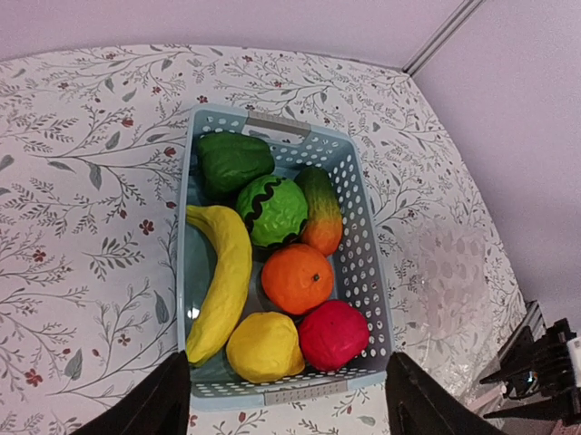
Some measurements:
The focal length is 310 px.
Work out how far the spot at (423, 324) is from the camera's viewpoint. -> 41.5 centimeters
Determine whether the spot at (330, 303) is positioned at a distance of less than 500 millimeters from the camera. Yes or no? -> yes
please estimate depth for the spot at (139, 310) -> 27.7 centimeters
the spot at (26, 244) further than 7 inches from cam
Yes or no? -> yes
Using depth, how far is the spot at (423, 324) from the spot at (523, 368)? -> 21.2 centimeters
